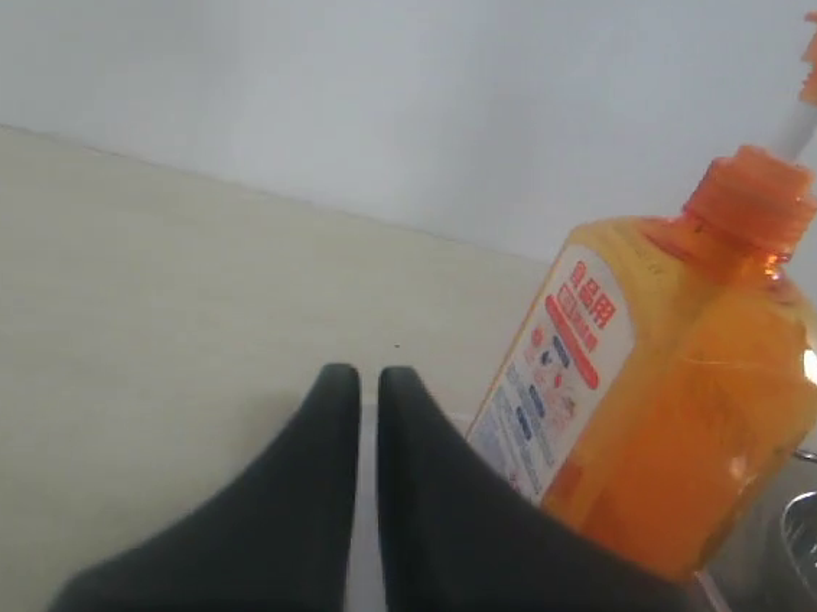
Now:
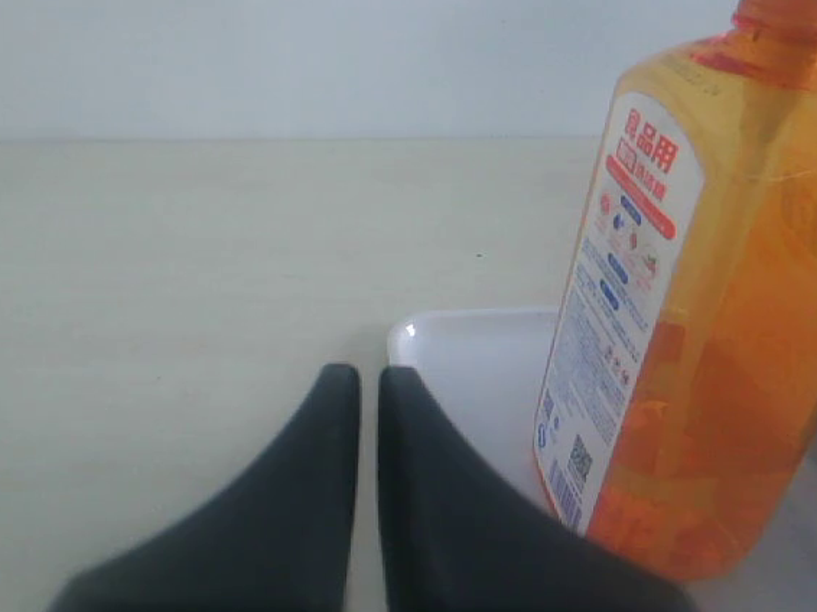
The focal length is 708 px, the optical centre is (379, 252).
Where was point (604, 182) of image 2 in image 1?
[539, 318]
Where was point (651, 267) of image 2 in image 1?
[570, 409]
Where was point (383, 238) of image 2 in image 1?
[309, 306]
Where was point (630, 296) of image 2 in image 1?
[543, 430]
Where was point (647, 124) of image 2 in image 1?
[591, 279]
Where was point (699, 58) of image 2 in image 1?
[647, 235]
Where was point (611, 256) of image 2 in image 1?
[533, 387]
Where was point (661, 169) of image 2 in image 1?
[597, 324]
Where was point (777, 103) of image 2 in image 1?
[706, 294]
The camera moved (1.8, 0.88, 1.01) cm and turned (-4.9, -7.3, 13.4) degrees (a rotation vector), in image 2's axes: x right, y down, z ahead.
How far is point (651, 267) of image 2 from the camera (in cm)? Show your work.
Match in image 1: (570, 409)
Lens distortion: small
Without the rotation = (570, 409) rotated by (4.9, 7.3, -13.4) degrees = (693, 292)
Disparity in x = 693 - 651 = 42 px
Pixels from centre = 693 - 379 = 314 px
Depth = (focal length * move right - pixels from centre * move ahead) / disparity = (708 * 1.8 - 314 * 1.01) / 42 = (1274.4 - 317.14) / 42 = 957.26 / 42 = 22.8 cm
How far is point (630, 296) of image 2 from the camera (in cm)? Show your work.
Match in image 1: (543, 430)
Lens distortion: small
Without the rotation = (543, 430) rotated by (4.9, 7.3, -13.4) degrees = (669, 319)
Disparity in x = 669 - 630 = 39 px
Pixels from centre = 669 - 379 = 290 px
Depth = (focal length * move right - pixels from centre * move ahead) / disparity = (708 * 1.8 - 290 * 1.01) / 39 = (1274.4 - 292.9) / 39 = 981.5 / 39 = 25.2 cm
